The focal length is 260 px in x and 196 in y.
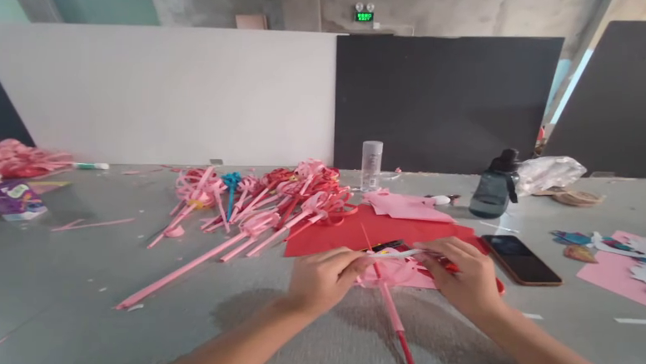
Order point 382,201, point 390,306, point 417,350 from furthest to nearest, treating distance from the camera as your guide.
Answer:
point 382,201, point 390,306, point 417,350

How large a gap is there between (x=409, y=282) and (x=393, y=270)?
4.8cm

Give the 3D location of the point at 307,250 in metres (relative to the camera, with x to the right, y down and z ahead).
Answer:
(-0.030, 0.184, 0.522)

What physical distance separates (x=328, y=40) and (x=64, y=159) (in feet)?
4.143

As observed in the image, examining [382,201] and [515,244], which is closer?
[515,244]

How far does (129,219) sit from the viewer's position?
2.301ft

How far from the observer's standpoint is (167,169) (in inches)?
44.43

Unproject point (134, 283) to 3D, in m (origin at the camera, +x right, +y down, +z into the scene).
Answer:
(-0.314, 0.226, 0.458)

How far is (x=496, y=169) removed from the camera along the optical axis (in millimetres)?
587

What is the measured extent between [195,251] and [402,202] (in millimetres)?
514

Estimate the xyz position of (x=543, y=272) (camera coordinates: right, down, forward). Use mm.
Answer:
(402, 215, 413)

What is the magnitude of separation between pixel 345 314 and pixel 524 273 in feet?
1.108

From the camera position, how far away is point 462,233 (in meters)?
0.555

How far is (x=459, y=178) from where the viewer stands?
3.025ft

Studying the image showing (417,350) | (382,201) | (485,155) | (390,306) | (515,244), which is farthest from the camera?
(485,155)

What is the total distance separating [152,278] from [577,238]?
2.890 feet

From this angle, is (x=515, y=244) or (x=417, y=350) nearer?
(x=417, y=350)

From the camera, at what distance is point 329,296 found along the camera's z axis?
0.310 meters

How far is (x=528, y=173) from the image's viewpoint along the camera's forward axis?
748 mm

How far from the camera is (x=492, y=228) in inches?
22.80

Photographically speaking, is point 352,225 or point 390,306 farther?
point 352,225

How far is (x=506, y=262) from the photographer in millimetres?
442

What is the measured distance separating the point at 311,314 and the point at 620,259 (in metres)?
0.633
